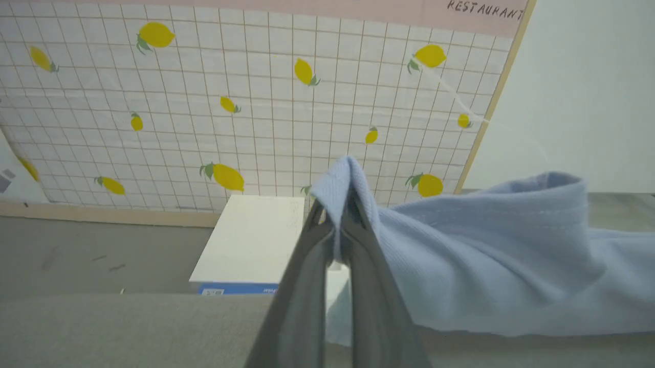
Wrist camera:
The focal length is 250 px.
distance from camera to the surface at (x=128, y=79) (inches)? Answer: around 20.7 in
Order the surface at (x=477, y=81) and the surface at (x=218, y=355) by distance to the camera: which is closest? Answer: the surface at (x=218, y=355)
From this vantage point, how far off is the surface at (x=593, y=119) (inches)? Answer: around 31.2 in
Note to self: check how much farther the surface at (x=553, y=16) is from the camera than the surface at (x=324, y=20). (in inches) Answer: around 5.8 in
The surface at (x=434, y=49) is how far from the camera (inches)? Answer: around 20.2 in
